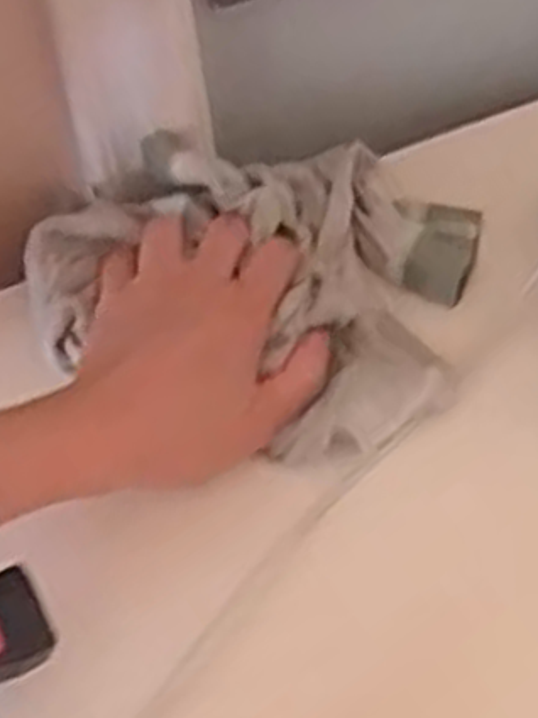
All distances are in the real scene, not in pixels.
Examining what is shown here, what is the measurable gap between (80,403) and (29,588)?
0.07 meters

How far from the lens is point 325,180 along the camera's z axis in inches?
22.50

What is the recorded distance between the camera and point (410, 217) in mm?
575

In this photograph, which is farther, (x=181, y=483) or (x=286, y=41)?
(x=286, y=41)

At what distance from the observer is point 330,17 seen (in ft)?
1.90

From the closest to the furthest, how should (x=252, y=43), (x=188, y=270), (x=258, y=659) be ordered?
(x=258, y=659)
(x=188, y=270)
(x=252, y=43)

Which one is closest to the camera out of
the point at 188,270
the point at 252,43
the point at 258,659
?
the point at 258,659

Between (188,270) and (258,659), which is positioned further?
(188,270)

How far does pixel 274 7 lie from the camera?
1.845ft

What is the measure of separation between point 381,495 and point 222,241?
131 mm

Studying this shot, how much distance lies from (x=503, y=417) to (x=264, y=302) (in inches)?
4.29

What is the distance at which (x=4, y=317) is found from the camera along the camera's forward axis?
560 mm

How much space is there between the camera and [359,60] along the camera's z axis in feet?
2.01

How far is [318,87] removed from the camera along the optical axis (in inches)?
24.33

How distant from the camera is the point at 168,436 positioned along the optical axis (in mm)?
474

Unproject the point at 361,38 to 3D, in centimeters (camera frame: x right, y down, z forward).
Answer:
(4.5, -15.7, 59.8)

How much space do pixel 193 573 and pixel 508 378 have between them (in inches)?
5.92

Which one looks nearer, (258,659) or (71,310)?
(258,659)

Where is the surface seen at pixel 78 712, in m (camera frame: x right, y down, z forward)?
(-0.065, 0.121, 0.435)

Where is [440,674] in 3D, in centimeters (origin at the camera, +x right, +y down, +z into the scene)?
(6.3, 11.5, 44.7)

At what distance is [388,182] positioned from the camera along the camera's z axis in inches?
23.17

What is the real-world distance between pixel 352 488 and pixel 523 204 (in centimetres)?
17.4

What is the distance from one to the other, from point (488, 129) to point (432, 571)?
25.5 cm
